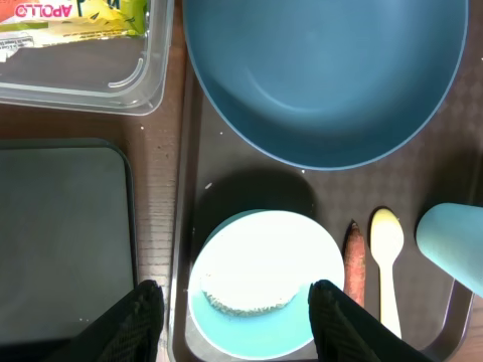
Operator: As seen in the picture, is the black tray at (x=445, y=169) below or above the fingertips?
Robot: Above
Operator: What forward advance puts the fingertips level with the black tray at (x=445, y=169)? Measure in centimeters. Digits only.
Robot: 21.1
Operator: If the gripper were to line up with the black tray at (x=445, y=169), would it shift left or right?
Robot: right
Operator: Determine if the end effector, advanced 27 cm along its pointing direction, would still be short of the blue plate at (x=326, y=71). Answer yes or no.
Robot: No
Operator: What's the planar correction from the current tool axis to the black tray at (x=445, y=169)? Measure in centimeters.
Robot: 20.0 to the right, then 5.3 down
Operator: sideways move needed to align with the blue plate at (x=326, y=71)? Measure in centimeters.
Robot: 7.6 to the right
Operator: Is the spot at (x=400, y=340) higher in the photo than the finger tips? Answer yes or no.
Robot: No
